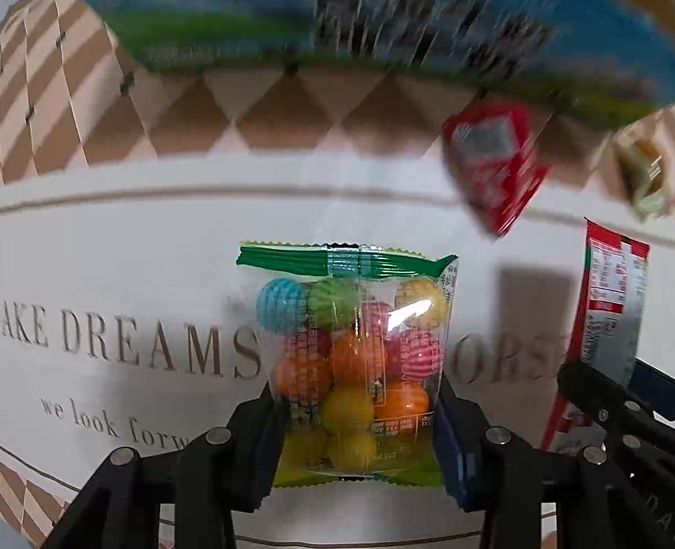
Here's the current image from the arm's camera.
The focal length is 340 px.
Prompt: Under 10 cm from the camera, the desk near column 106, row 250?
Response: no

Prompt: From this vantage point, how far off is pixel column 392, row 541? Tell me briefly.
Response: About 17.1 cm.

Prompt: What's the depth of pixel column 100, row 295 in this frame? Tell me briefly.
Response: Depth: 16.8 cm.

